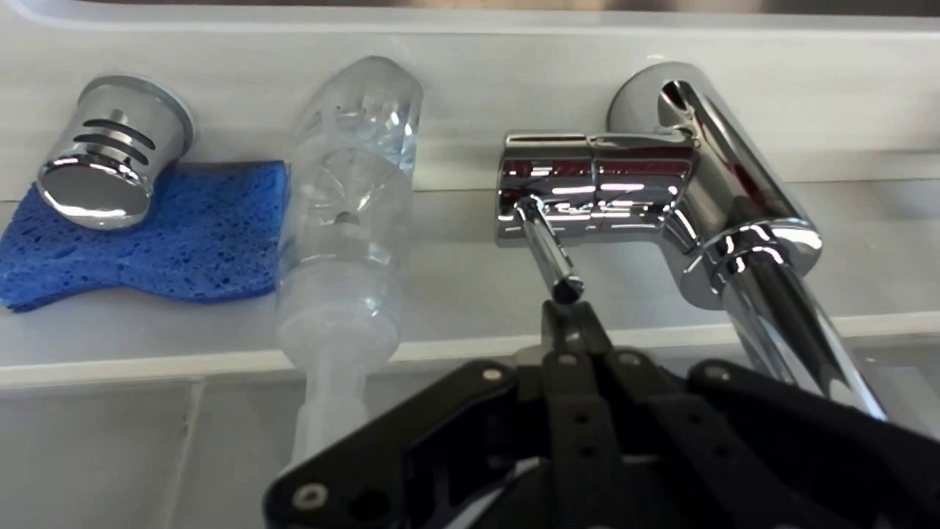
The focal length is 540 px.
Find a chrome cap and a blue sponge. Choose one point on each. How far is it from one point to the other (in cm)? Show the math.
Chrome cap: pixel (114, 153), depth ≈ 20.8 cm
Blue sponge: pixel (177, 234), depth ≈ 23.4 cm
Gap in the image plane ≈ 3.1 cm
Depth gap = 23.4 - 20.8 = 2.6 cm
Straight-line distance = sqrt(gap in the image plane^2 + depth gap^2) = sqrt(3.1^2 + 2.6^2) = 4.0 cm
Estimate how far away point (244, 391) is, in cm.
22.8
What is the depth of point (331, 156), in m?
0.22
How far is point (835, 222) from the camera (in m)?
0.31
